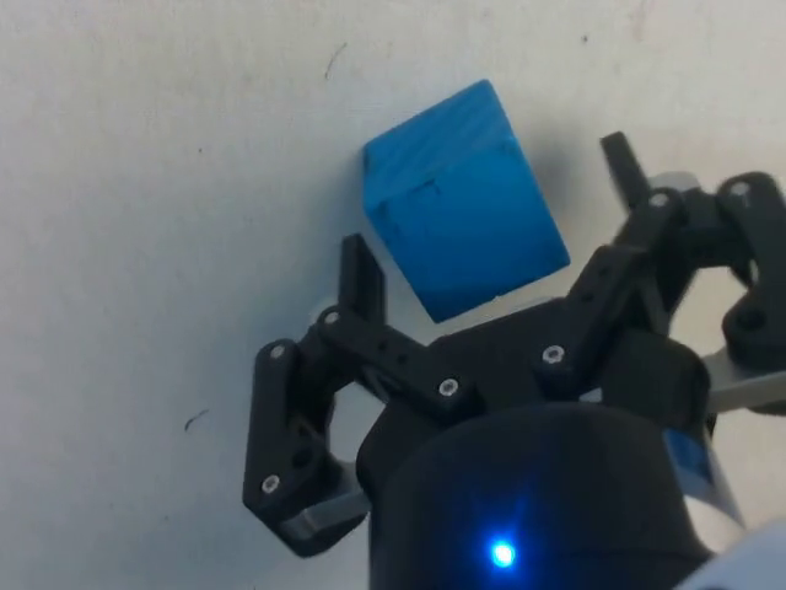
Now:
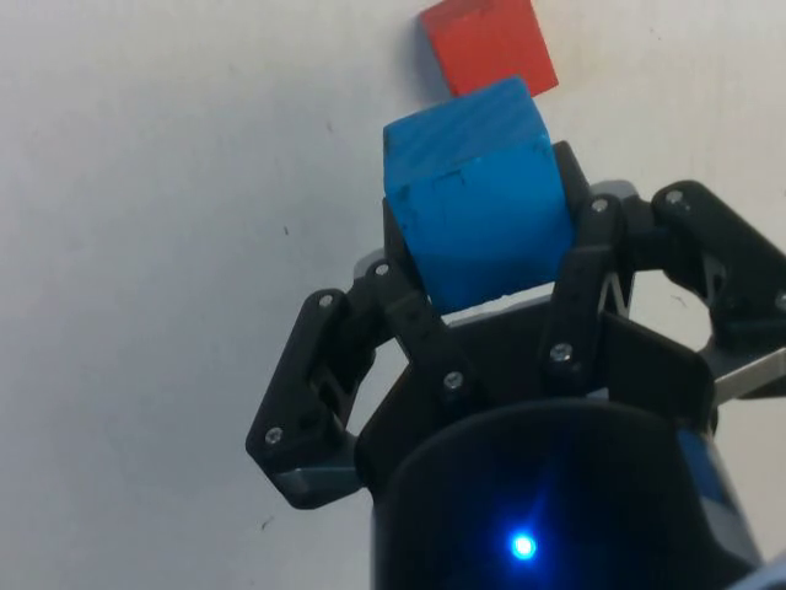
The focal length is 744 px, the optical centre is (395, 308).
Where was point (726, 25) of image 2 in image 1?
out of view
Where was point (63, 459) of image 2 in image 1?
out of view
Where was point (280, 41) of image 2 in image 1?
out of view
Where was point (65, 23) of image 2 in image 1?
out of view
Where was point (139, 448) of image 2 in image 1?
out of view
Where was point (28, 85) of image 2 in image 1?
out of view
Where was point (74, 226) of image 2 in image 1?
out of view
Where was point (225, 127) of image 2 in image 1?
out of view
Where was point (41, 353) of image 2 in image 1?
out of view
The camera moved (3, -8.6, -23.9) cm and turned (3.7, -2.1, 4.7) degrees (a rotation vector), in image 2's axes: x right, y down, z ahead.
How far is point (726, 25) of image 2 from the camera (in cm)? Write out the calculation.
Same point in image 1: out of view, so can't triangulate
Depth ≈ 40.1 cm
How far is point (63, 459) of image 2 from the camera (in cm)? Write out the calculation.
Same point in image 1: out of view, so can't triangulate
Depth ≈ 53.4 cm
